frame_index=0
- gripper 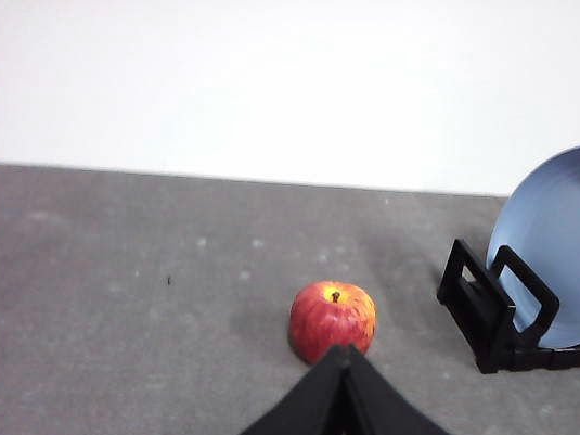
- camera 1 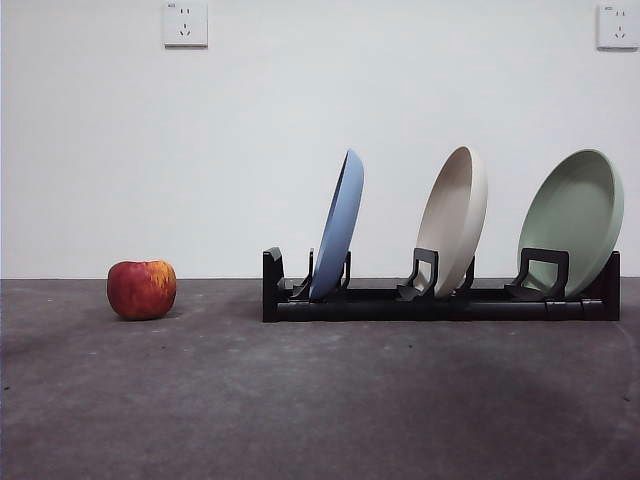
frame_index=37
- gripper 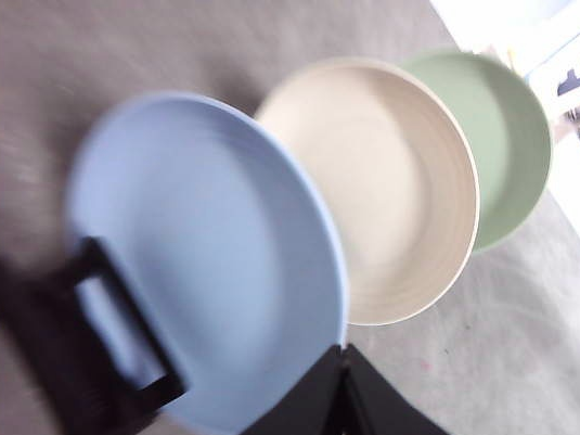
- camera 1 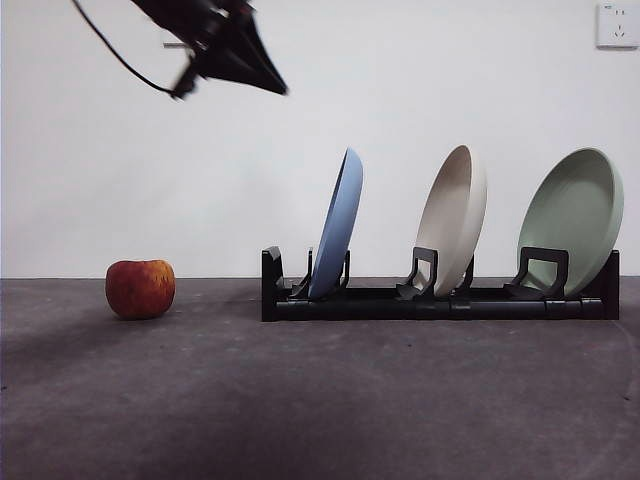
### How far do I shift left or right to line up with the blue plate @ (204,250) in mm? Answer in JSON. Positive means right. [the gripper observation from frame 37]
{"right_mm": -84}

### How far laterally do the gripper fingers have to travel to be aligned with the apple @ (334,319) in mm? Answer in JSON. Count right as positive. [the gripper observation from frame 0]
{"right_mm": -7}

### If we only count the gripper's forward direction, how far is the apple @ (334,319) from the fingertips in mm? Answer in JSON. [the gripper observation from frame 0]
{"value_mm": 252}

